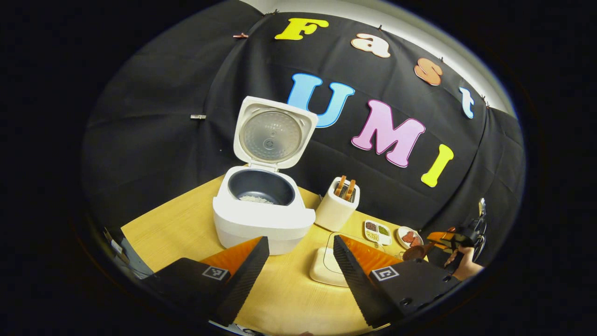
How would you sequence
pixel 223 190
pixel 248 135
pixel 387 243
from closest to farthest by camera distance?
1. pixel 223 190
2. pixel 248 135
3. pixel 387 243

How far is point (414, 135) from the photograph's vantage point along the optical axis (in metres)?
0.581

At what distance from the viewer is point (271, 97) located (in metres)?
0.702

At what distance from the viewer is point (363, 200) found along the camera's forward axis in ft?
2.510

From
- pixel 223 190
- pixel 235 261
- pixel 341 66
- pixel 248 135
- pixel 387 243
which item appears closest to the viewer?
pixel 235 261

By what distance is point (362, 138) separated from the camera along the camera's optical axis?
0.673 meters

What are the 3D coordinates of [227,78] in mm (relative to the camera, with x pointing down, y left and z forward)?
(-632, 435, 656)

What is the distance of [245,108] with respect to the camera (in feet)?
1.214

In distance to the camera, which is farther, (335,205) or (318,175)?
(318,175)

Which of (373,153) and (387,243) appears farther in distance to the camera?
(373,153)

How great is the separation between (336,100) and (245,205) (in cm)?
66.1

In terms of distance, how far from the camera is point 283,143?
0.480 m

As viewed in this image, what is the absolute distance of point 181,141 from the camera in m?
0.662

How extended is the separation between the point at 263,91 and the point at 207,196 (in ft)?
2.135

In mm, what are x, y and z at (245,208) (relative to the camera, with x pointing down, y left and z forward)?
(84, 108, 271)

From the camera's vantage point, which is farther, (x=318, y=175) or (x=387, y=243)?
(x=318, y=175)

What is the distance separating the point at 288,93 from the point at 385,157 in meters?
0.627

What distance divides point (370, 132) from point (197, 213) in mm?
827

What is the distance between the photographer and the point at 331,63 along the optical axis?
0.567 metres

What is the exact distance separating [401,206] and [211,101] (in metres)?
1.340

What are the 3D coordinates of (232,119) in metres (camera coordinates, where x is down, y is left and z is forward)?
(-0.343, 0.394, 0.759)

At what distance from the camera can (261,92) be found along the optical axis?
68.0cm

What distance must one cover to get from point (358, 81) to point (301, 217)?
736mm
